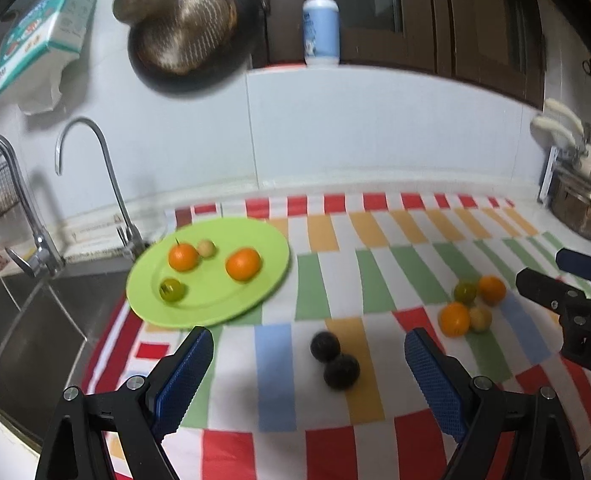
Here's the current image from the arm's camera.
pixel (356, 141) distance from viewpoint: 42.3 centimeters
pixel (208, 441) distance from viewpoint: 14.6 centimeters
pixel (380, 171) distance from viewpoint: 45.3 centimeters
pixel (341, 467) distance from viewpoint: 12.5 centimeters
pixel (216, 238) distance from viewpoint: 38.0 centimeters
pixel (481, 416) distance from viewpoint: 4.6 centimeters
